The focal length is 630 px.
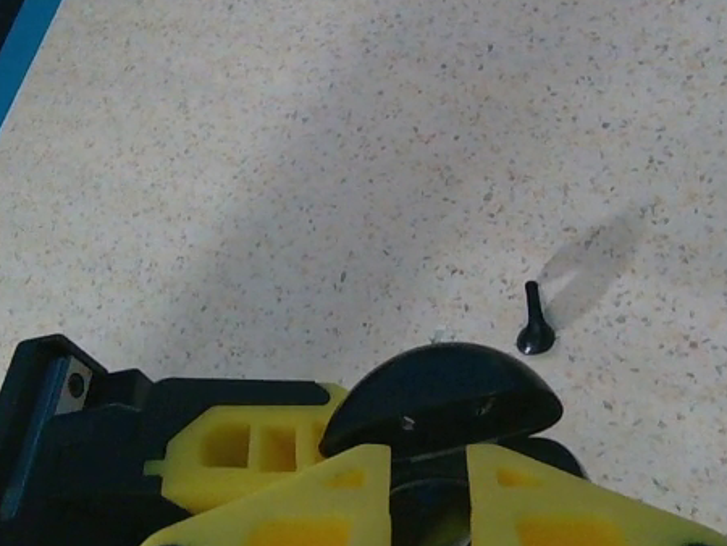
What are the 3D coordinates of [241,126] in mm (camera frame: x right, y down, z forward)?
(-76, -92, 403)

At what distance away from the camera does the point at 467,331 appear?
0.29 metres

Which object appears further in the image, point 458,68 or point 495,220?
point 458,68

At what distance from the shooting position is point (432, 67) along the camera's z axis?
33.8cm

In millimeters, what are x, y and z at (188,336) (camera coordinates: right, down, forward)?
(-100, 36, 377)

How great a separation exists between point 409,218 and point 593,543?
25.5 cm

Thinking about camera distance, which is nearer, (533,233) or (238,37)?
(533,233)

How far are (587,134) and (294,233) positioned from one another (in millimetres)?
165

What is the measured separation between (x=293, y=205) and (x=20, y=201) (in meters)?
0.27

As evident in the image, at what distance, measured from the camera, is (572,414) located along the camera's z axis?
253 millimetres

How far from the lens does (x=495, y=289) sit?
285mm

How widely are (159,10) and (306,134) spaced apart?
20.6 centimetres

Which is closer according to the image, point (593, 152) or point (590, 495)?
point (590, 495)

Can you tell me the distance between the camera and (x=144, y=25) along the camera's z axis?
0.49 m

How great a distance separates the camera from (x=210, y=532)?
0.07 metres

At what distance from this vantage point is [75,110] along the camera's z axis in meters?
0.51

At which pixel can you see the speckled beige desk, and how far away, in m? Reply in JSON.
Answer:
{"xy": [677, 58], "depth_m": 0.268}

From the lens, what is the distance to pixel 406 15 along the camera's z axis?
0.36 meters
